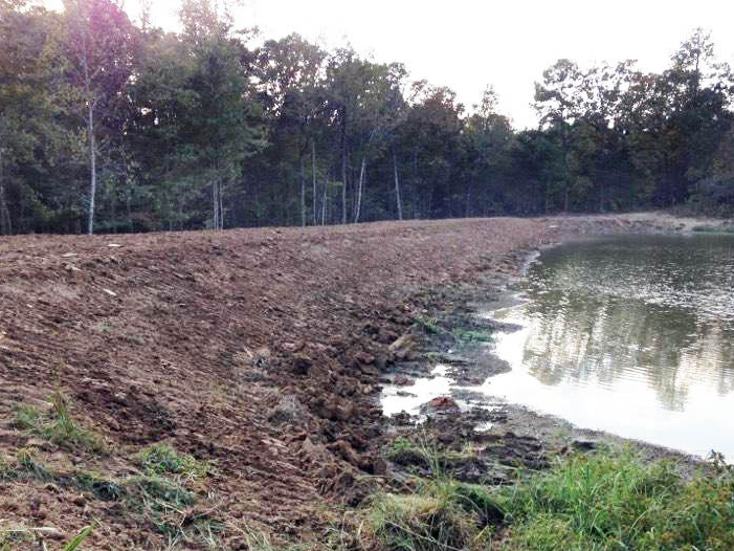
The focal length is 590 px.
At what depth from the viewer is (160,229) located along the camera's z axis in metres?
27.9

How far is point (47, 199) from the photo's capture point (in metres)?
22.8

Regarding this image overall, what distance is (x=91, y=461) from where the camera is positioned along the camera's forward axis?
3823 millimetres

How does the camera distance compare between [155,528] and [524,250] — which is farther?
[524,250]

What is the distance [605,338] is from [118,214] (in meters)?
21.3

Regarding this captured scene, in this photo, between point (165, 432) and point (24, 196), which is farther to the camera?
point (24, 196)

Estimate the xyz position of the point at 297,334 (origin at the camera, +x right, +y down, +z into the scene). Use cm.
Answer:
(-110, 94, 944)

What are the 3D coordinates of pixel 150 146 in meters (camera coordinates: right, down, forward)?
(-9.65, -5.76, 26.59)

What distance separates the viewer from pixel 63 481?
346 centimetres

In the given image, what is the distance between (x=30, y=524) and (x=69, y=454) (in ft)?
2.92

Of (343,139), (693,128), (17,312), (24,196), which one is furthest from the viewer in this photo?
(693,128)

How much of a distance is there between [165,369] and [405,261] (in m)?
13.1

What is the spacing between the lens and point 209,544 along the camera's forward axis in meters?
3.42

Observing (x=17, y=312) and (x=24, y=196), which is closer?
(x=17, y=312)

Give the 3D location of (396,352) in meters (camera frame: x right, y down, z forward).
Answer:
(0.49, 1.29, 9.95)

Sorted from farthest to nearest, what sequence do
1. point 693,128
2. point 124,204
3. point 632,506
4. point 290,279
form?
point 693,128 > point 124,204 > point 290,279 > point 632,506

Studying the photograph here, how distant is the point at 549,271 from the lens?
23431 mm

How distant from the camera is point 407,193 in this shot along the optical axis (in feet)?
197

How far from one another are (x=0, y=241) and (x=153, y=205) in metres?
15.4

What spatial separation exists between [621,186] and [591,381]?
6385 centimetres

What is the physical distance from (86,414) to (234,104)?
898 inches

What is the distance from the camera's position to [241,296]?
9853 mm

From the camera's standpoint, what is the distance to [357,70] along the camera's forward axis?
37.4 metres
